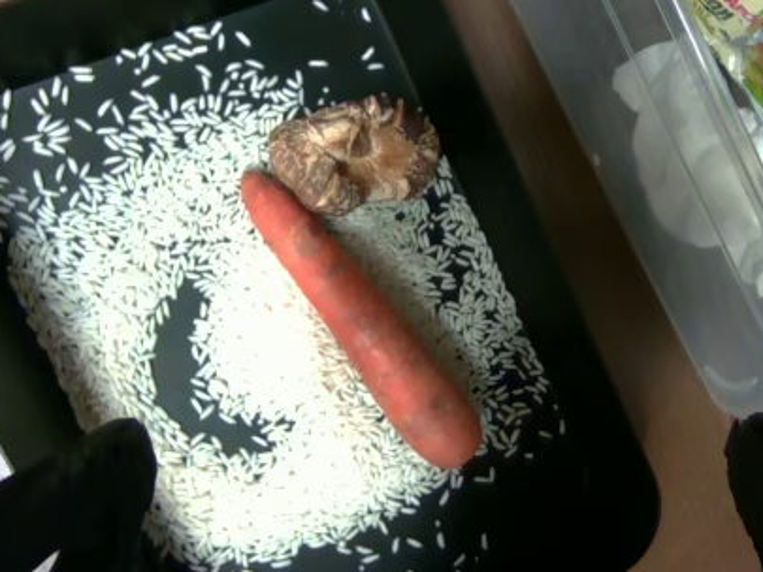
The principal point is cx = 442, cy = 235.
**How many millimeters is the carrot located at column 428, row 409 from the camera along each axis? The axes are x right, y down, z forward; give signed x, y, z.**
(-5, 64, 224)

